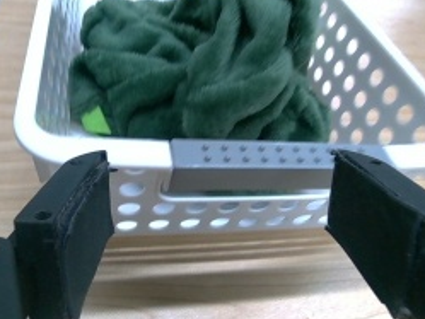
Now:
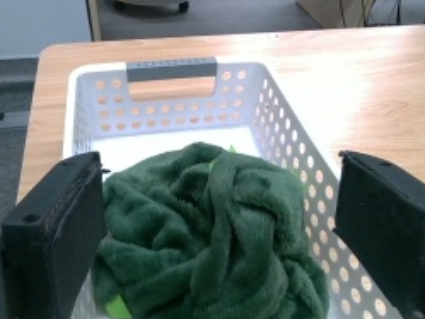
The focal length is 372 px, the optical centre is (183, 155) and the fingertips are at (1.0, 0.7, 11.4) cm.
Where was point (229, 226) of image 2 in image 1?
[239, 10]
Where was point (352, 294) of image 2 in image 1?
[350, 139]
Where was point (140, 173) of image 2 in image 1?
[136, 1]
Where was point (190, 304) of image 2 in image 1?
[185, 89]
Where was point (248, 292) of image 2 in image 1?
[255, 70]
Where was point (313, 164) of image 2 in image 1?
[326, 10]
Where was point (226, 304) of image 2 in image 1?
[228, 81]
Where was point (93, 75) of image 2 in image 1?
out of view
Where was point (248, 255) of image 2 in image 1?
[260, 30]
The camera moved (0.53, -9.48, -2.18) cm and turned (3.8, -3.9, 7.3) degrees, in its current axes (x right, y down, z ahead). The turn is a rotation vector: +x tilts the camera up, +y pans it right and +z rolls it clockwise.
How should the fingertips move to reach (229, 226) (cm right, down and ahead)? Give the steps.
In image 1: (239, 10)
Lens distortion: small
Corrected for the turn = (239, 10) rotated by (-3.8, 3.9, -7.3) degrees = (246, 29)
Shift in y = 29 - 226 = -197 px
Pixels from centre = 29 - 155 = -126 px
Depth = (focal length * move down - pixels from centre * move ahead) / shift = (372 * (-9.48) - (-126) * (-2.18)) / (-197) = (-3526.56 - 274.68) / (-197) = -3801.24 / (-197) = 19.3 cm
Right of the camera = (x - centre x) * depth / focal length = (229 - 183) * 19.3 / 372 = 2.4 cm
Down from the camera = (y - centre y) * depth / focal length = (226 - 155) * 19.3 / 372 = 3.7 cm
From the fingertips = (right, down, depth) - fingertips = (2.4, 3.7, 19.3) - (1.0, 0.7, 11.4) = (1.4, 3.0, 7.9) cm
If I closed now, would that point be between the fingertips? no
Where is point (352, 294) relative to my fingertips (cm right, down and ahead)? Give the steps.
In image 1: (350, 139)
Lens distortion: small
Corrected for the turn = (350, 139) rotated by (-3.8, 3.9, -7.3) degrees = (379, 140)
Shift in y = 140 - 294 = -154 px
Pixels from centre = 140 - 155 = -15 px
Depth = (focal length * move down - pixels from centre * move ahead) / shift = (372 * (-9.48) - (-15) * (-2.18)) / (-154) = (-3526.56 - 32.7) / (-154) = -3559.26 / (-154) = 23.1 cm
Right of the camera = (x - centre x) * depth / focal length = (352 - 183) * 23.1 / 372 = 10.5 cm
Down from the camera = (y - centre y) * depth / focal length = (294 - 155) * 23.1 / 372 = 8.6 cm
From the fingertips = (right, down, depth) - fingertips = (10.5, 8.6, 23.1) - (1.0, 0.7, 11.4) = (9.5, 7.9, 11.7) cm
If I closed now, would that point be between the fingertips? no
